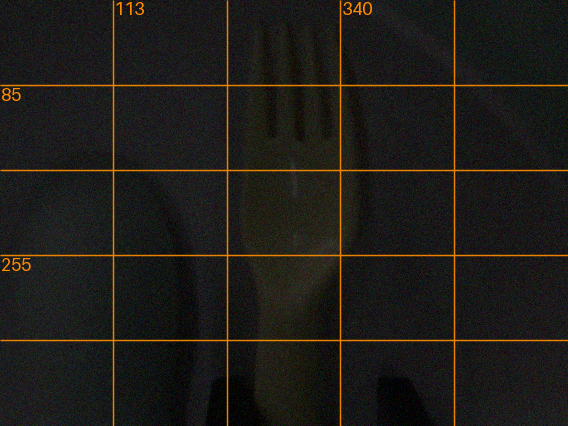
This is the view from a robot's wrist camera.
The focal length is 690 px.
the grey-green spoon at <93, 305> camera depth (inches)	5.5
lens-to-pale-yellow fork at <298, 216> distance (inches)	5.6
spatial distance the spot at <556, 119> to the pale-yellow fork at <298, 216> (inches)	2.4
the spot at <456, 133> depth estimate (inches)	5.5
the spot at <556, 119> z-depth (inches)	5.9
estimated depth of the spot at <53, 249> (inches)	5.7
